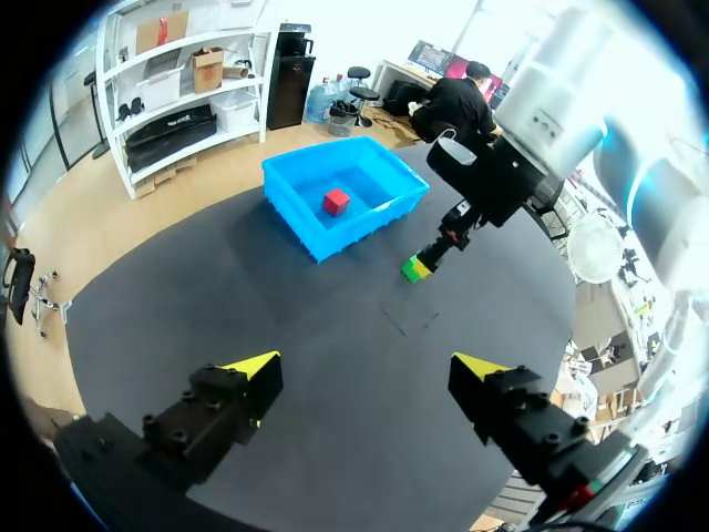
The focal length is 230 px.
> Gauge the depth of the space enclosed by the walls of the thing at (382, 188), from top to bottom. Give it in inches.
2.7
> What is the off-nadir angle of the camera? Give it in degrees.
34
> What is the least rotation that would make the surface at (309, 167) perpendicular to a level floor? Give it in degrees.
4
